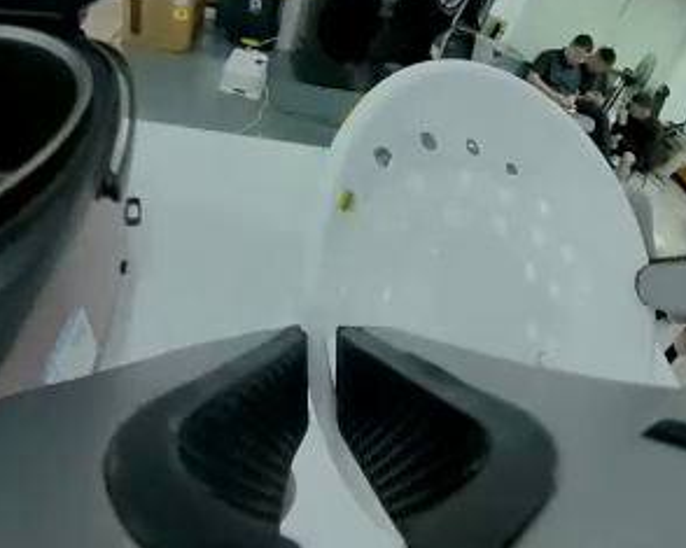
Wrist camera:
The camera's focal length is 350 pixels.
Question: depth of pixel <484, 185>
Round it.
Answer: 0.2 meters

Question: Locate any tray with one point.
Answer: <491, 222>

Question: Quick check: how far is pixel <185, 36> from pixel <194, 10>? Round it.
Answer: 0.2 meters

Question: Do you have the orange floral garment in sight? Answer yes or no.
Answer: no

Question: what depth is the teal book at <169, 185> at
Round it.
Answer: not visible

